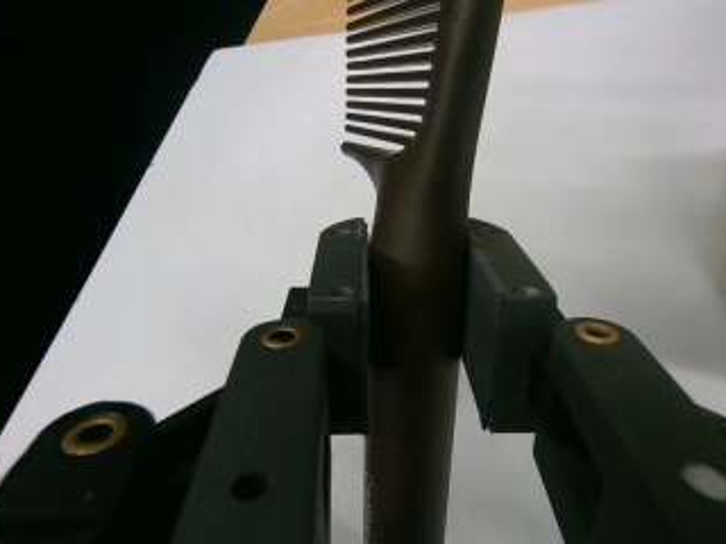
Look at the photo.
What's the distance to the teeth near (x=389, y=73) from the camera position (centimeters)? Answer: 9.8 centimetres.
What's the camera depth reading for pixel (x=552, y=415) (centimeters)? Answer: 7.5 centimetres.
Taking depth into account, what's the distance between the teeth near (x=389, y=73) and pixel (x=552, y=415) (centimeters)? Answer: 7.0 centimetres.
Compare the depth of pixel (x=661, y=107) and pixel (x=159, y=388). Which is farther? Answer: Pixel (x=159, y=388).
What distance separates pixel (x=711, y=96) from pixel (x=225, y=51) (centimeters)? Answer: 37.5 centimetres.
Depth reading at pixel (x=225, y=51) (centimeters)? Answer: 43.8 centimetres.
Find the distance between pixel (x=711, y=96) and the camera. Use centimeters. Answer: 21.2 centimetres.
